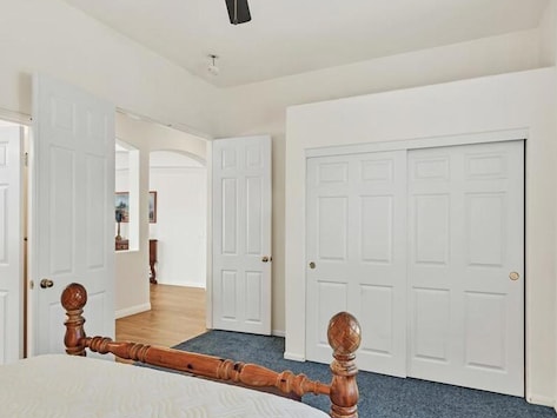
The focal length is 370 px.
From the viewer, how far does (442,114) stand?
3115 millimetres

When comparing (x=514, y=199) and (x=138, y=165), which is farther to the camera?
(x=138, y=165)

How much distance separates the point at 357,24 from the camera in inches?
130

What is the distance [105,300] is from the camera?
3056mm

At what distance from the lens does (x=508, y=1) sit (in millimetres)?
2945

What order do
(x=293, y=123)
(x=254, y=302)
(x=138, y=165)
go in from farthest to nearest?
(x=138, y=165) → (x=254, y=302) → (x=293, y=123)

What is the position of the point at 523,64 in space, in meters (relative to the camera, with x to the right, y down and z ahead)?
(2.22, -1.30, 3.39)

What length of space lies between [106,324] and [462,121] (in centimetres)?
335

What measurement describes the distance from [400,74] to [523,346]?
2.71 metres

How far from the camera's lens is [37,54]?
2.72 meters

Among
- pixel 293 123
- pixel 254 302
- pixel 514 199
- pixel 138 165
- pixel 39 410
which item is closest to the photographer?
pixel 39 410

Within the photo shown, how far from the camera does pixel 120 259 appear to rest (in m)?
5.18

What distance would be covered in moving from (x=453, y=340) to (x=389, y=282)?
69 cm

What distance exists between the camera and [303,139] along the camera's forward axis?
3679 millimetres

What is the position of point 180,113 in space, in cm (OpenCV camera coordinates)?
(-108, -105, 419)

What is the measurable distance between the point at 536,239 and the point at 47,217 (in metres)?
3.52

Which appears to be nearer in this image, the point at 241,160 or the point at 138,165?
the point at 241,160

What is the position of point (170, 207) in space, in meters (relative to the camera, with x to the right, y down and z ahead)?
(-2.40, -0.02, 8.31)

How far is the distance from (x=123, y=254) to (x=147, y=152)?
5.10ft

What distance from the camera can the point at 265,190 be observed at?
175 inches

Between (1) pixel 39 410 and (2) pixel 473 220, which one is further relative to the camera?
(2) pixel 473 220

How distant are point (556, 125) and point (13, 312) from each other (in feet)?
13.8

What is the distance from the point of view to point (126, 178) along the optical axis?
26.7ft
